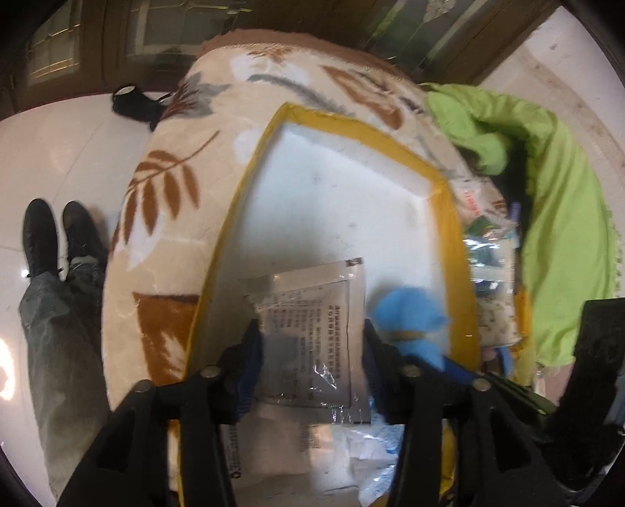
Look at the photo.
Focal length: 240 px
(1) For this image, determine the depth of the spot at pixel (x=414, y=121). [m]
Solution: 0.358 metres
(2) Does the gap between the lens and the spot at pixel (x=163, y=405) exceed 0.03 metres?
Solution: yes
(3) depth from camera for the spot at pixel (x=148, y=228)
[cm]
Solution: 13.7 centimetres
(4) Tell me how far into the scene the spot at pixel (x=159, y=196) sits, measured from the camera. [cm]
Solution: 14.7 centimetres
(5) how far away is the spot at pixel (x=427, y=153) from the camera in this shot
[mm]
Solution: 331 millimetres
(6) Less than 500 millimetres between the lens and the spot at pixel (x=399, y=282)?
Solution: yes
